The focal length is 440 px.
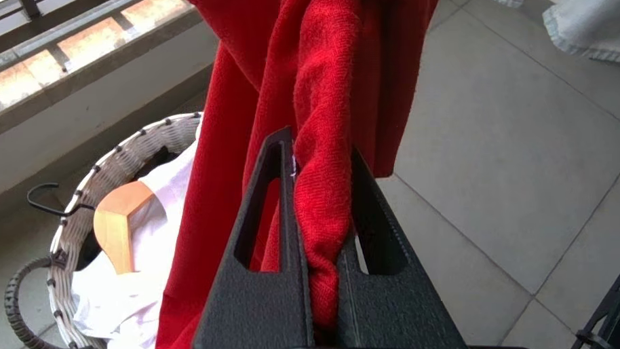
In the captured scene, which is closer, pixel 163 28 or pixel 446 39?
pixel 163 28

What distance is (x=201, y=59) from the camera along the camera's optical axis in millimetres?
953

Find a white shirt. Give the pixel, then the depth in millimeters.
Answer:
(125,297), 507 millimeters

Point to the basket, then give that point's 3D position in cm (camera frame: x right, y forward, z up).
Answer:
(104, 174), at (-28.2, 57.9, 0.0)

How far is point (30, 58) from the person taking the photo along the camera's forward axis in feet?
2.26

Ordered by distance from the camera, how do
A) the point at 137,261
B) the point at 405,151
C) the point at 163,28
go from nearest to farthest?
the point at 137,261, the point at 163,28, the point at 405,151

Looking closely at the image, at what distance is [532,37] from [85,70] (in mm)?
1220

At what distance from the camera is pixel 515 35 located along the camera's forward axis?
1322 millimetres

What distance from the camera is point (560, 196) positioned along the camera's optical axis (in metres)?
1.09

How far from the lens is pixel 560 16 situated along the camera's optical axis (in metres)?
0.66

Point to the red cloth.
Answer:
(322, 45)

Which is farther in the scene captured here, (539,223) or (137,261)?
(539,223)

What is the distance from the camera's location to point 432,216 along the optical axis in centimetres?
101.0

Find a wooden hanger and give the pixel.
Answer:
(118,229)

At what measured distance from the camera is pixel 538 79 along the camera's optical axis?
4.120 feet

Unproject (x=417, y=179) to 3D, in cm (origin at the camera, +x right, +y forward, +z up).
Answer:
(24.5, 104.7, -1.1)

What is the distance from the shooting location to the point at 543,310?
958 millimetres

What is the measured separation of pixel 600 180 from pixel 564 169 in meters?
0.09

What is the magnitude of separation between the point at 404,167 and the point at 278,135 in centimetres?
96.8

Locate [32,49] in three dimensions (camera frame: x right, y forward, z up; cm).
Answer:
(-46.3, 68.5, 20.8)
